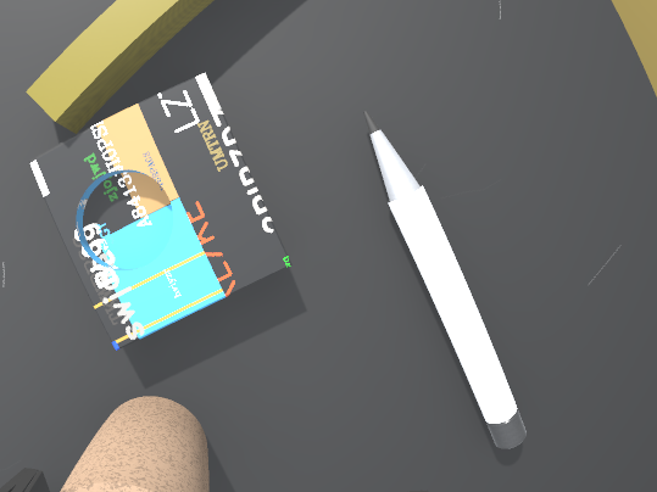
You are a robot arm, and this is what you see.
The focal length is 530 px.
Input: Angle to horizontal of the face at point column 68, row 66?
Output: 0 deg
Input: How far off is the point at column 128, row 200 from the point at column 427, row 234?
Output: 9.3 cm
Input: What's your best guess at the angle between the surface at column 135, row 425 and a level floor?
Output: 89 deg
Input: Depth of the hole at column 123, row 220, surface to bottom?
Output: 0.7 cm
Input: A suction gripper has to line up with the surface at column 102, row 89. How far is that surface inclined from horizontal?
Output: 90 deg
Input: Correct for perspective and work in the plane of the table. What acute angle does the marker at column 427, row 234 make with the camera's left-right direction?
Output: 63 deg
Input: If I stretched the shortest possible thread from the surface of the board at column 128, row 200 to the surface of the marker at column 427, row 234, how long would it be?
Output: 3.7 cm
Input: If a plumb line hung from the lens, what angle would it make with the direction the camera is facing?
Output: 11 deg
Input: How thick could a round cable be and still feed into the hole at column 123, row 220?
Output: 2.9 cm
